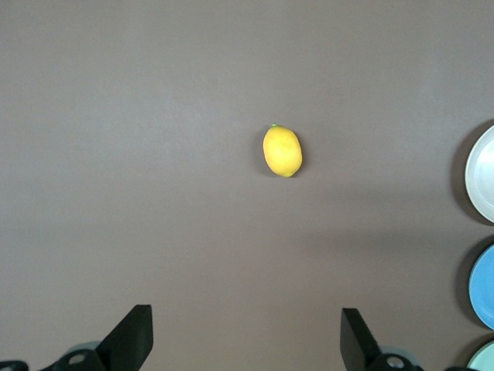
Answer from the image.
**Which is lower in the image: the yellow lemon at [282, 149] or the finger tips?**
the finger tips

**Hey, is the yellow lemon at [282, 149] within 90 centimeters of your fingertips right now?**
yes

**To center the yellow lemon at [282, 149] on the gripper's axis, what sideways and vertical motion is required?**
3.4 centimeters to the right, then 11.6 centimeters up

